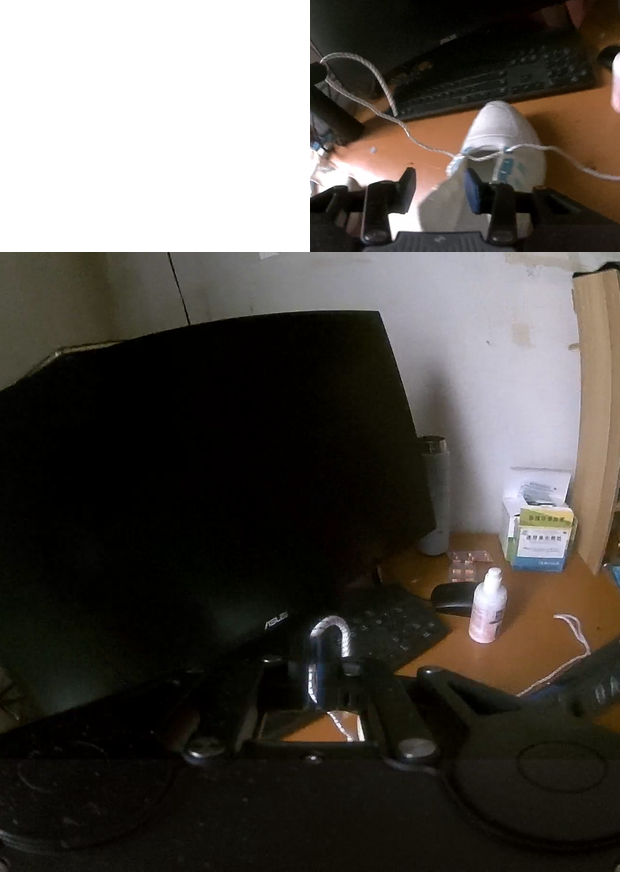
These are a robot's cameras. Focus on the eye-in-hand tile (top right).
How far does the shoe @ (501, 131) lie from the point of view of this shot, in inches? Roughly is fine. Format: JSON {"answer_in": 10}
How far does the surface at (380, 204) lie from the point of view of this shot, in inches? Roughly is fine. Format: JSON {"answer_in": 3}
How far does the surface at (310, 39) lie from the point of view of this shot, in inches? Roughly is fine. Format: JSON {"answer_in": 14}
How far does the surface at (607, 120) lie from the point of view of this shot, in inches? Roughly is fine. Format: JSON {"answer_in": 10}
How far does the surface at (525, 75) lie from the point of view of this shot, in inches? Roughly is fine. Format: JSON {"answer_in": 13}
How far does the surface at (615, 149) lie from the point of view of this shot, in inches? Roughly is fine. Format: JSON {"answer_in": 9}
